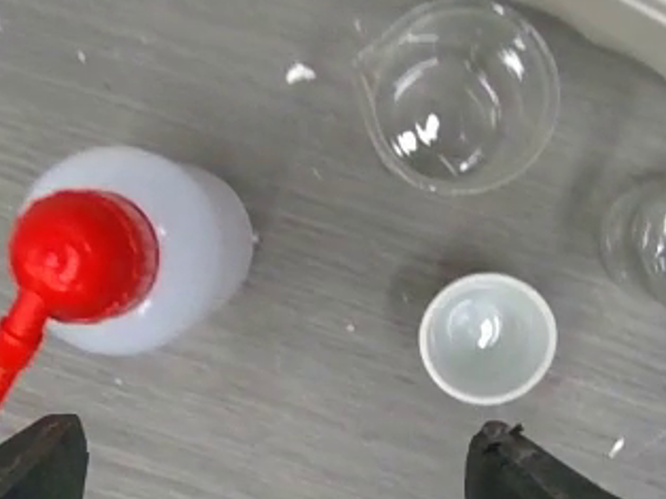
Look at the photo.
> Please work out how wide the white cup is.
0.045 m
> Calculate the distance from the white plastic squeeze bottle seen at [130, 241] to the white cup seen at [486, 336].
0.143 m
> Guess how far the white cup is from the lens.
0.313 m
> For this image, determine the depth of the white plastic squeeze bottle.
0.218 m
